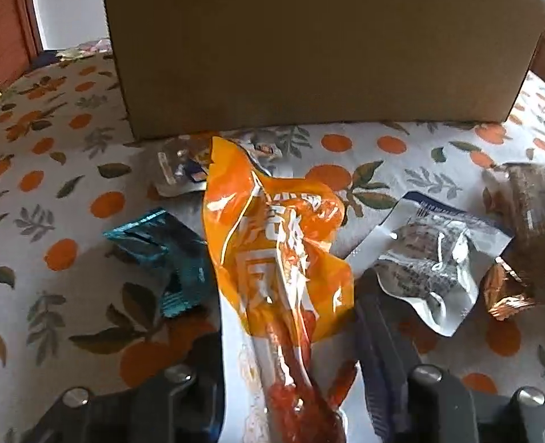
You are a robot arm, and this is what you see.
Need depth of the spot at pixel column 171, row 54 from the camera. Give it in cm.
About 17.7 cm.

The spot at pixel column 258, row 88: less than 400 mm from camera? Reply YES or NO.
YES.

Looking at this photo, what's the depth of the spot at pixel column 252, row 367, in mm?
The camera is 90 mm from the spot at pixel column 252, row 367.

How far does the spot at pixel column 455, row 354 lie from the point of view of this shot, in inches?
Roughly 5.0 in.

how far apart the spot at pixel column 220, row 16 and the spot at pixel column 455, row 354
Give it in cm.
About 20.1 cm apart.

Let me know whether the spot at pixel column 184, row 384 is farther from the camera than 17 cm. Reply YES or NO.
NO.

